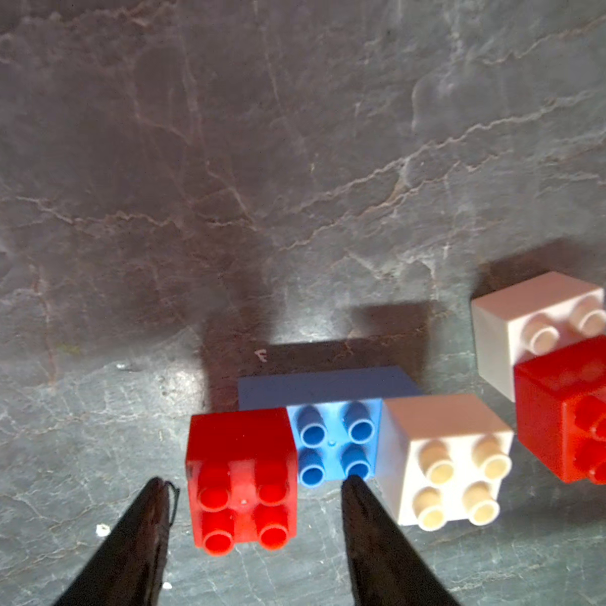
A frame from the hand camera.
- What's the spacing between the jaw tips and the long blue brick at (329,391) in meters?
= 0.042
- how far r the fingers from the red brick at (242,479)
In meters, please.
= 0.007
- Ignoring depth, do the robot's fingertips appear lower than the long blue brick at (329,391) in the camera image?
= yes
